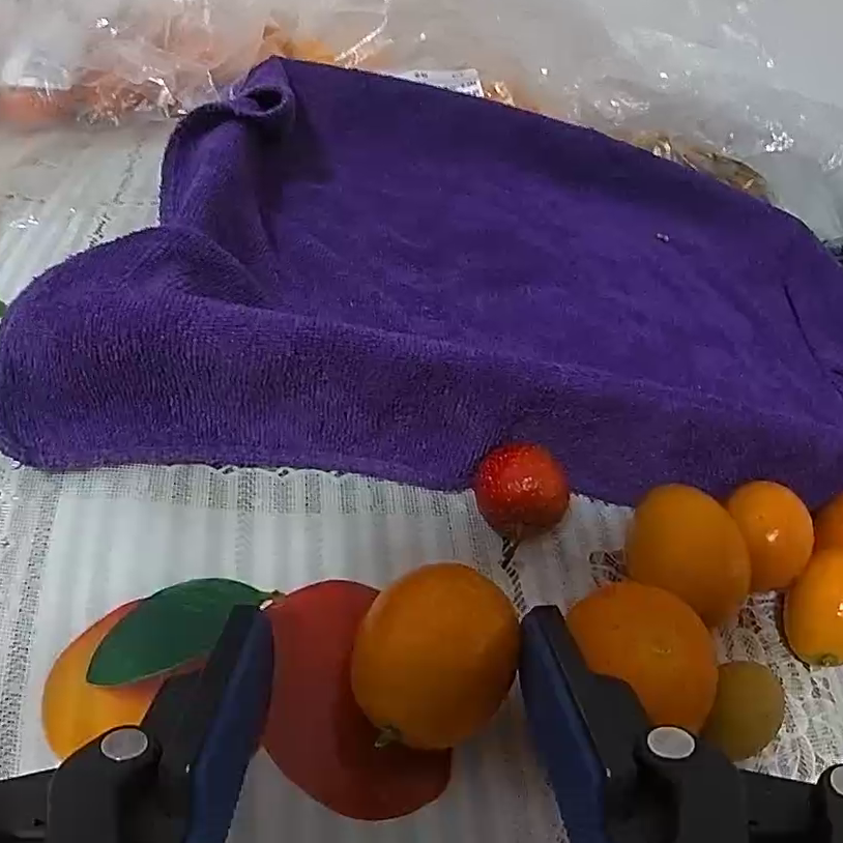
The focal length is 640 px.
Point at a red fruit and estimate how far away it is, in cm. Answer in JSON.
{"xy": [522, 491], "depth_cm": 14.4}
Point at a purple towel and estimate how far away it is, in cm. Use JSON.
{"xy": [379, 275], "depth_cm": 20.5}
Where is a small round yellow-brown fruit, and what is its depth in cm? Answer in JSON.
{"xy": [747, 716], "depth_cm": 12.1}
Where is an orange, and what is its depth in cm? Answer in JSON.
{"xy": [643, 636], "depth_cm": 11.4}
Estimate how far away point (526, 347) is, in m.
0.202
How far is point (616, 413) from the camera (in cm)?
15.0
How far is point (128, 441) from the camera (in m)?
0.138
